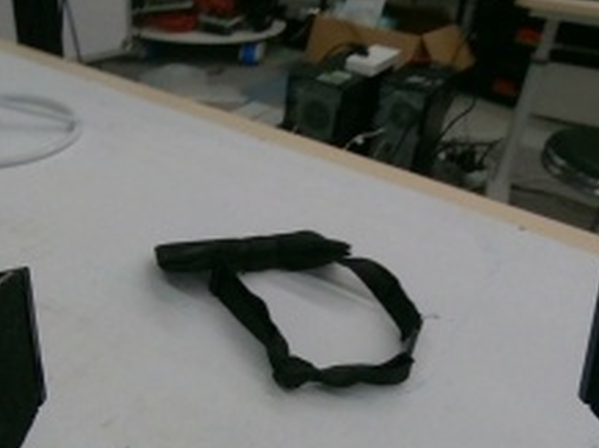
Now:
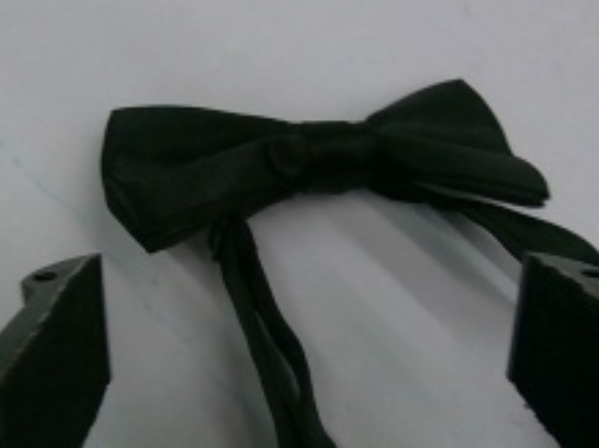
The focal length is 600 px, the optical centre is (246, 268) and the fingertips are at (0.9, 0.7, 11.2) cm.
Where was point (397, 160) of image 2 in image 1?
[288, 246]
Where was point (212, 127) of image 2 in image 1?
[202, 242]
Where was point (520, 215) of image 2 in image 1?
[350, 259]
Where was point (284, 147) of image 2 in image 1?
[236, 243]
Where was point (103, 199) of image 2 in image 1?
[154, 281]
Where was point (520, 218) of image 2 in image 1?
[352, 261]
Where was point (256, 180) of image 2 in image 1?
[228, 251]
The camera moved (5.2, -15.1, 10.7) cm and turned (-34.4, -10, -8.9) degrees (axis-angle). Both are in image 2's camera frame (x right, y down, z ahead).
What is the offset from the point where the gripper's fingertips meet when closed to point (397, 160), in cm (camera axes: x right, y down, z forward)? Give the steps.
In image 1: (288, 246)
Lens distortion: small
With the camera's turn undone = (288, 246) rotated by (34.4, 10, 8.9) degrees = (460, -164)
Disparity in y = -164 - 160 = -324 px
Pixels from centre = -164 - 268 = -432 px
Depth = (focal length · move down - pixels from centre · move ahead) / disparity = (600 · (-15.1) - (-432) · 10.7) / (-324) = (-9060 - (-4622.4)) / (-324) = -4437.6 / (-324) = 13.7 cm
Right of the camera = (x - centre x) · depth / focal length = (397 - 246) · 13.7 / 600 = 3.4 cm
Down from the camera = (y - centre y) · depth / focal length = (160 - 268) · 13.7 / 600 = -2.5 cm
Offset = (right, down, depth) - fingertips = (3.4, -2.5, 13.7) - (0.9, 0.7, 11.2) = (2.5, -3.2, 2.5) cm
Would closing now pinch that exact spot? no
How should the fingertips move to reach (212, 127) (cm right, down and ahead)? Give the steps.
In image 1: (202, 242)
Lens distortion: small
With the camera's turn undone = (202, 242) rotated by (34.4, 10, 8.9) degrees = (352, -182)
Disparity in y = -182 - 127 = -309 px
Pixels from centre = -182 - 268 = -450 px
Depth = (focal length · move down - pixels from centre · move ahead) / disparity = (600 · (-15.1) - (-450) · 10.7) / (-309) = (-9060 - (-4815)) / (-309) = -4245 / (-309) = 13.7 cm
Right of the camera = (x - centre x) · depth / focal length = (212 - 246) · 13.7 / 600 = -0.8 cm
Down from the camera = (y - centre y) · depth / focal length = (127 - 268) · 13.7 / 600 = -3.2 cm
Offset = (right, down, depth) - fingertips = (-0.8, -3.2, 13.7) - (0.9, 0.7, 11.2) = (-1.7, -3.9, 2.5) cm
Would closing now pinch that exact spot? no
